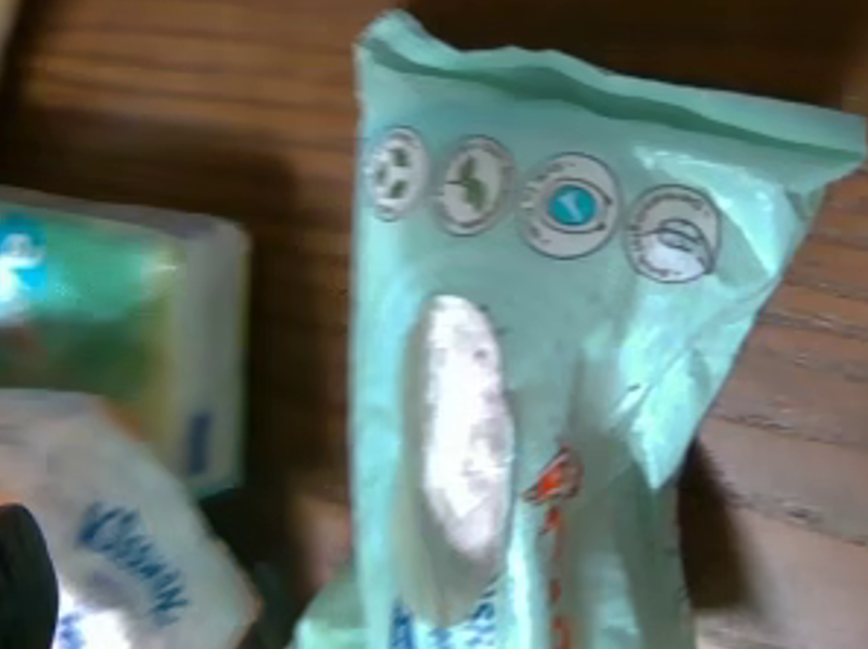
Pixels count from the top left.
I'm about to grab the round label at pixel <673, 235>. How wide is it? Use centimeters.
1.2 cm
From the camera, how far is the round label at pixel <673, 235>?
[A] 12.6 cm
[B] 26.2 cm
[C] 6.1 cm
A
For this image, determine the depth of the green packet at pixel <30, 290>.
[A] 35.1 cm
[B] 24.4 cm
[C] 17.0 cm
C
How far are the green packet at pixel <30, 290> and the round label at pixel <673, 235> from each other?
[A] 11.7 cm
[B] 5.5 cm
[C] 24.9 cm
A
